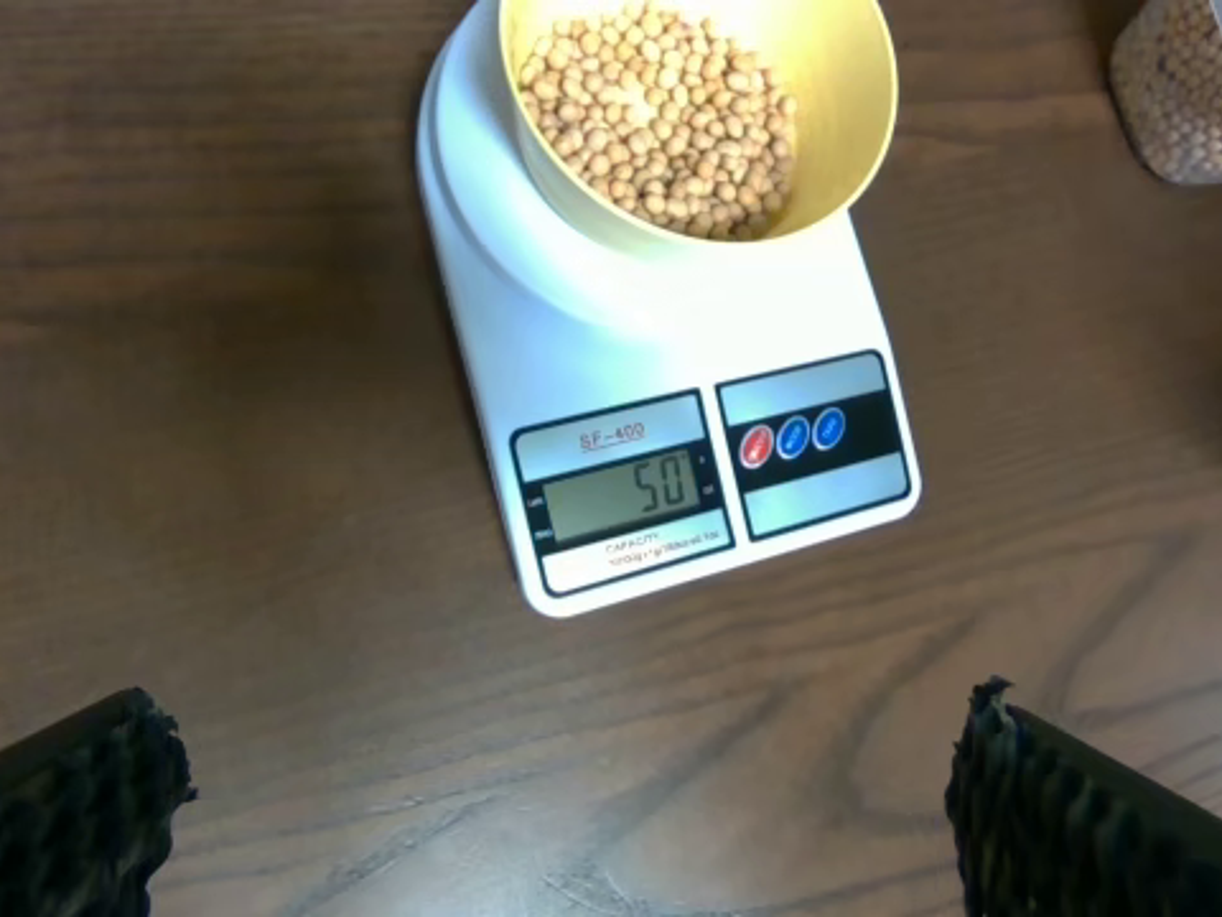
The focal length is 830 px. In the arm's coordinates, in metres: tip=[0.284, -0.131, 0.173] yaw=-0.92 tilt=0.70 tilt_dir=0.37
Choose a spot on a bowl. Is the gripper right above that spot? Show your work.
Bowl: at (823, 156)
Going straight down, the gripper lands at: (441, 679)
Error right in the picture ≈ 0.108 m
Error up in the picture ≈ 0.164 m
Picture right, in the arm's axes = (cos(yaw), sin(yaw)) = (cos(-0.92), sin(-0.92)) = (0.606, -0.796)
Picture up, in the arm's axes = (-sin(yaw), cos(yaw)) = (0.796, 0.606)
Move = error right * picture right + error up * picture up = 0.108 * (0.606, -0.796) + 0.164 * (0.796, 0.606) = (0.196, 0.013) m
New position = tip + move = (0.284, -0.131) + (0.196, 0.013) = (0.480, -0.118) m
Length of the move = sqrt(0.196^2 + 0.013^2) = 0.196 m
Lined up (within 0.02 m)? 0.196 >= 0.02, so no
